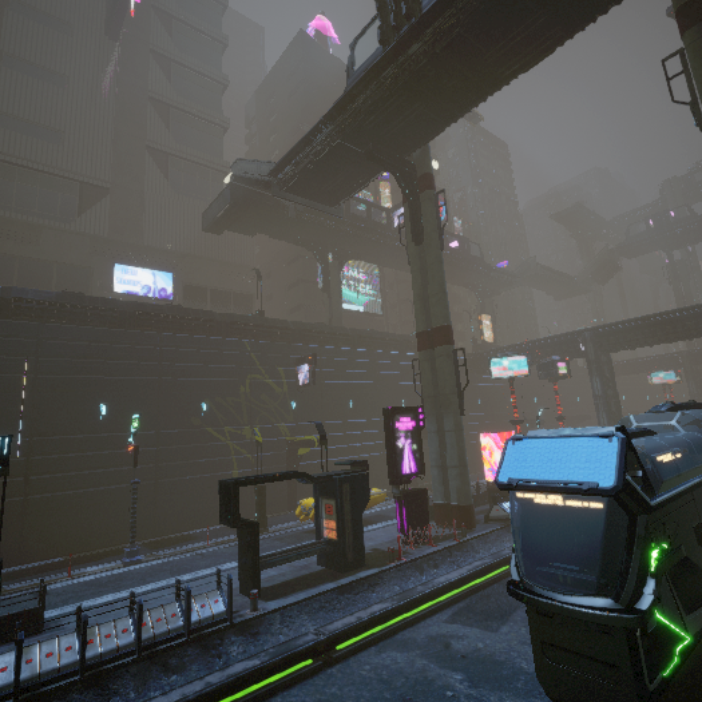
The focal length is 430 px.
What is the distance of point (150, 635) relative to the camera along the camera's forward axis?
1154cm

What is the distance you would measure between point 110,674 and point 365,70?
23869 millimetres

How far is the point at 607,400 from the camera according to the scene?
35.4m

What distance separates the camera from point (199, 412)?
1093 inches

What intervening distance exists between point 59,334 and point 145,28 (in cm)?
4178

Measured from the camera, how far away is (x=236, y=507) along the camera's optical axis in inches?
566

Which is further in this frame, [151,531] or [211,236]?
[211,236]

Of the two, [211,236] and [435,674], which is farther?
[211,236]

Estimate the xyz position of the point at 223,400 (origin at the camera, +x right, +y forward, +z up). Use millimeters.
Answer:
(-8415, 28883, -3234)

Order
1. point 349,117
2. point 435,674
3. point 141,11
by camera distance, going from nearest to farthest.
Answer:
1. point 435,674
2. point 349,117
3. point 141,11

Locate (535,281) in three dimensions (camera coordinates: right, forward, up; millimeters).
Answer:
(29569, 67238, 11223)

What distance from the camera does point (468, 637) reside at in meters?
12.9

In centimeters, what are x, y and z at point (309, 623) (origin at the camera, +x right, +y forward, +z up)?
(-126, 1359, -841)

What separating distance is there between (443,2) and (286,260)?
37227mm

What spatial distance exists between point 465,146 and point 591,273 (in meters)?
31.1

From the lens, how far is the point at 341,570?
16.2 metres

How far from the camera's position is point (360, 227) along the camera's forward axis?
40.5 meters

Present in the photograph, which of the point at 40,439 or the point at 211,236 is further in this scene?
the point at 211,236

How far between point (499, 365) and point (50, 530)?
27.4 m

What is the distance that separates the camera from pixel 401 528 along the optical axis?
19.2 meters

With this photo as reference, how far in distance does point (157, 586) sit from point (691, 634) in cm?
1642

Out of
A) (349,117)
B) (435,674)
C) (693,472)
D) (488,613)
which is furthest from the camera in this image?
(349,117)

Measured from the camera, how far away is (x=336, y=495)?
54.8 ft
